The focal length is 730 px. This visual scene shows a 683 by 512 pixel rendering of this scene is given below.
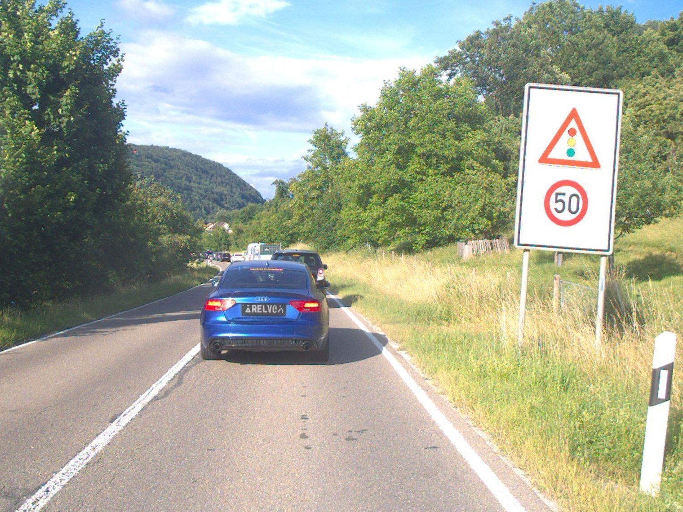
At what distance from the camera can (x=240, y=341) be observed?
30.8 feet

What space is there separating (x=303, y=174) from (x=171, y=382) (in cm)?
7146

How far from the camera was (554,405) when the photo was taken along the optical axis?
6.47 meters

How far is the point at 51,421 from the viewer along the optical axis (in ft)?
20.9

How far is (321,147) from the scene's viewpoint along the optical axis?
261ft

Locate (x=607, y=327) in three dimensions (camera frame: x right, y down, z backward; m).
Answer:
(4.42, 1.13, -12.27)

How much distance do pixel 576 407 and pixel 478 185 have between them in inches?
1271

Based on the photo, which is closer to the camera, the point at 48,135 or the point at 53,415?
the point at 53,415

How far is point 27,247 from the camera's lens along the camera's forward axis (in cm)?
1576

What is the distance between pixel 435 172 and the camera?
153 feet

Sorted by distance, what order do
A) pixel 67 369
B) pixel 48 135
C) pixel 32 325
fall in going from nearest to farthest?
pixel 67 369
pixel 32 325
pixel 48 135

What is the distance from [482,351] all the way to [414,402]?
217cm

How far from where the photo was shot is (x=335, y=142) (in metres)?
78.6

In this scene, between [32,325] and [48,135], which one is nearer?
[32,325]

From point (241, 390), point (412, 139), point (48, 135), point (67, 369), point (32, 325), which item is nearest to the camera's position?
point (241, 390)

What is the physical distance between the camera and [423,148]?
45.3m

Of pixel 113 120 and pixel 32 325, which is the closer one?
pixel 32 325

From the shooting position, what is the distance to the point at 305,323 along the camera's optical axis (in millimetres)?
9521

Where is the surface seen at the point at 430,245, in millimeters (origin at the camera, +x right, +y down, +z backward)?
(6246, -716, -51108)

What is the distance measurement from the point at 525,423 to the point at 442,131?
135ft

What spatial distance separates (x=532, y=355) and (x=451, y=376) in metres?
1.05

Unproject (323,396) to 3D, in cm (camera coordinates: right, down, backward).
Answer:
(-20, 146, -790)

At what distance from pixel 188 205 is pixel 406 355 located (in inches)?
1477
